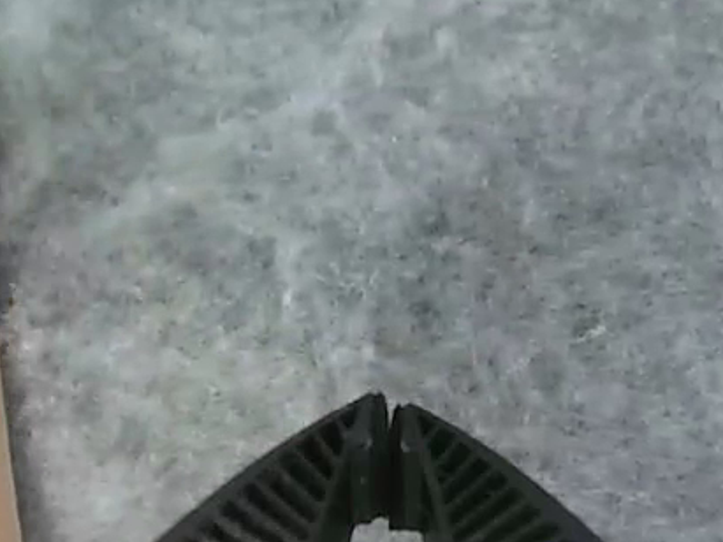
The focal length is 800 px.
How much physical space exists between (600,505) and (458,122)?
0.238ft

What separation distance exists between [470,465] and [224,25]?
83 mm

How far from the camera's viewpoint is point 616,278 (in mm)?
136

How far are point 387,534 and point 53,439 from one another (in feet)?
0.199

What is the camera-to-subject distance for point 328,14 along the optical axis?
0.136 m

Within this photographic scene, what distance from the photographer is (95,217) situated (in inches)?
5.55

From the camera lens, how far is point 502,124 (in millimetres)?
136

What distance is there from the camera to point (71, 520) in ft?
0.475

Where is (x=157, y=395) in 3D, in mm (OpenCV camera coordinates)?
(-35, 22, 142)

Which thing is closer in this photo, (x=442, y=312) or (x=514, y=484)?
(x=514, y=484)

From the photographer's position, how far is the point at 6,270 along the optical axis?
0.466 feet

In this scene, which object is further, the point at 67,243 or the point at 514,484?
the point at 67,243

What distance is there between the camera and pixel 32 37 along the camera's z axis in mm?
139

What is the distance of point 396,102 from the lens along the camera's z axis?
0.446 ft

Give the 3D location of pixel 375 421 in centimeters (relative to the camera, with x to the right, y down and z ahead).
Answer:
(0.2, 2.3, 12.0)

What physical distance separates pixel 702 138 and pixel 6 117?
0.388 feet

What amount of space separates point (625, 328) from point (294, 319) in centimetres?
5.8

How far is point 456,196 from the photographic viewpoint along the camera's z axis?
13.7cm

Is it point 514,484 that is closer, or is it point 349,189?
point 514,484

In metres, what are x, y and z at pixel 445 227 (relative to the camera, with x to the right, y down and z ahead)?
(0.015, -0.007, 0.137)

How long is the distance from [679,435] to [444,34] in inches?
3.19
